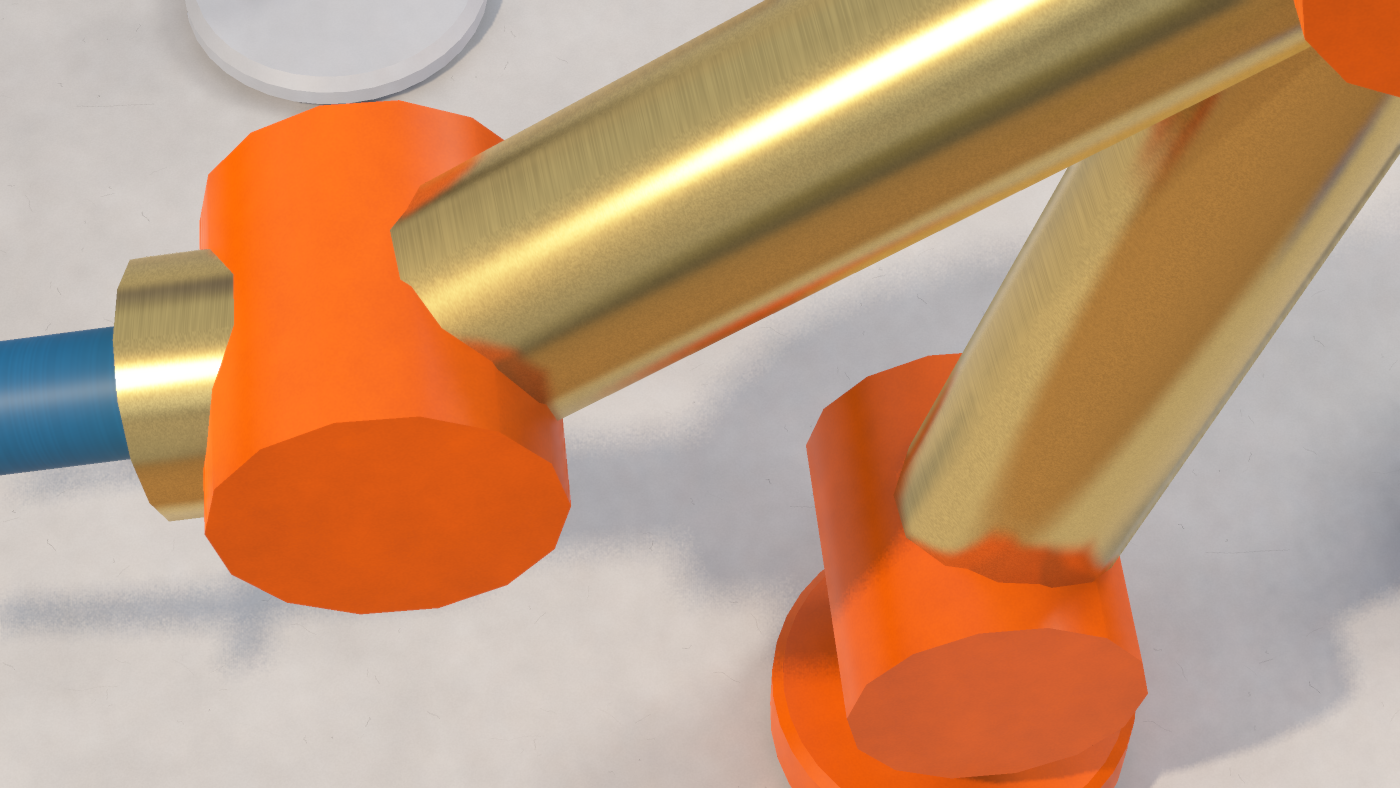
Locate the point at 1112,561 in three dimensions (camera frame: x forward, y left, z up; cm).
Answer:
(107.1, -14.3, -5.8)

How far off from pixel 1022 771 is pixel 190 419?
0.40 meters

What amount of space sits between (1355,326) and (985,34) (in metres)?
0.54

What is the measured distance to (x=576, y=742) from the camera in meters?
1.21

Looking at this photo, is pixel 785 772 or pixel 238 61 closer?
pixel 785 772

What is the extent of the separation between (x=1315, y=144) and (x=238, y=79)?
0.65 meters

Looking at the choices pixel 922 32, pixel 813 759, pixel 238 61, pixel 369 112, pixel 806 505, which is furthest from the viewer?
pixel 238 61

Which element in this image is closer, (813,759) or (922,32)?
(922,32)

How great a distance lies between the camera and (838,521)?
1102 mm

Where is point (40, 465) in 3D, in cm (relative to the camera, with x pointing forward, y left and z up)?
(94.3, 20.2, -2.2)

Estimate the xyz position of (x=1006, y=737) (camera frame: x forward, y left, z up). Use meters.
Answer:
(1.105, -0.110, -0.123)

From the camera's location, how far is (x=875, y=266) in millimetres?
1339

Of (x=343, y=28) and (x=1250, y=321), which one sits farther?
(x=343, y=28)

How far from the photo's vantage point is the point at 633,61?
140.4cm

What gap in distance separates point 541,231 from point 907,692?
273 millimetres

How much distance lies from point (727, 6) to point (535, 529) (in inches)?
21.87

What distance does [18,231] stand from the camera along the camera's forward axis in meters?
1.34

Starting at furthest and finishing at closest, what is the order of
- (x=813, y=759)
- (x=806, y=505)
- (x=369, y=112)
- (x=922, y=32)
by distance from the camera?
1. (x=806, y=505)
2. (x=813, y=759)
3. (x=369, y=112)
4. (x=922, y=32)

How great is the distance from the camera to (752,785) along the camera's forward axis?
119.5cm

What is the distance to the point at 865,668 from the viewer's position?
106.5cm

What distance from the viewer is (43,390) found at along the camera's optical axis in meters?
0.93

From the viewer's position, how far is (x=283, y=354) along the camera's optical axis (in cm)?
88.2

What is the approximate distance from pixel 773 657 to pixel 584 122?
1.308ft
